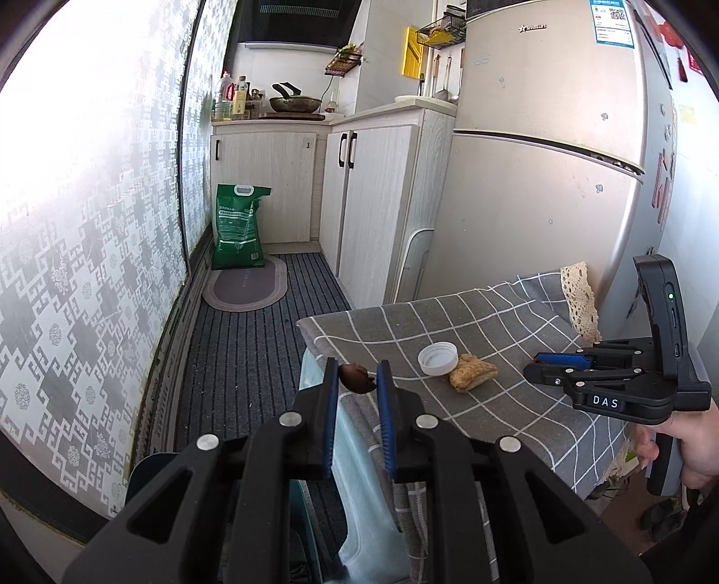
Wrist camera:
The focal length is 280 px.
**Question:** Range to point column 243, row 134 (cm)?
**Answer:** ~107.6 centimeters

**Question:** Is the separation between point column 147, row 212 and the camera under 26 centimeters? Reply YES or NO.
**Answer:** NO

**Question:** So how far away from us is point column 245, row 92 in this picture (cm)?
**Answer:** ~101.6 centimeters

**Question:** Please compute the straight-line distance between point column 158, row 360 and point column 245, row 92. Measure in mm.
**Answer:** ~1276 millimeters

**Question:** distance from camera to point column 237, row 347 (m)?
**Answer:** ~0.816 meters

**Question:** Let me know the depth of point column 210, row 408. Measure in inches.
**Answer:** ~23.8 inches

